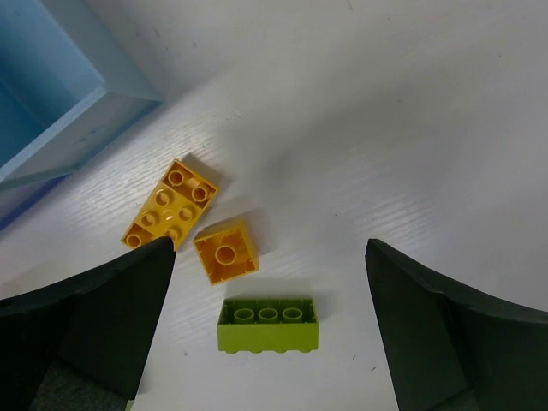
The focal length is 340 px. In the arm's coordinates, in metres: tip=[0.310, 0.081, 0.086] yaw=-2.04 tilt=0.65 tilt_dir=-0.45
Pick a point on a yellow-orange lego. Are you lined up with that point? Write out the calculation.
Yellow-orange lego: pixel (183, 194)
Spot straight below the gripper: (275, 207)
Error right in the image: about -0.054 m
Error up in the image: about 0.012 m
Image right, in the arm's axes = (cos(yaw), sin(yaw)) = (cos(-2.04), sin(-2.04)) = (-0.452, -0.892)
Image up, in the arm's axes = (-sin(yaw), cos(yaw)) = (0.892, -0.452)
Move = error right * image right + error up * image up = -0.054 * (-0.452, -0.892) + 0.012 * (0.892, -0.452) = (0.035, 0.043) m
New position = tip + move = (0.310, 0.081) + (0.035, 0.043) = (0.345, 0.124) m
Distance to move = sqrt(0.035^2 + 0.043^2) = 0.055 m
Lined up (within 0.02 m)? 0.055 >= 0.02, so no
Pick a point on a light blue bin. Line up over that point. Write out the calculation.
Light blue bin: pixel (73, 92)
Spot straight below the gripper: (275, 207)
Error right in the image: about -0.121 m
Error up in the image: about 0.072 m
Image right, in the arm's axes = (cos(yaw), sin(yaw)) = (cos(-2.04), sin(-2.04)) = (-0.452, -0.892)
Image up, in the arm's axes = (-sin(yaw), cos(yaw)) = (0.892, -0.452)
Move = error right * image right + error up * image up = -0.121 * (-0.452, -0.892) + 0.072 * (0.892, -0.452) = (0.119, 0.075) m
New position = tip + move = (0.310, 0.081) + (0.119, 0.075) = (0.429, 0.156) m
Distance to move = sqrt(0.119^2 + 0.075^2) = 0.141 m
Lined up to begin with (within 0.02 m)? 0.141 >= 0.02, so no
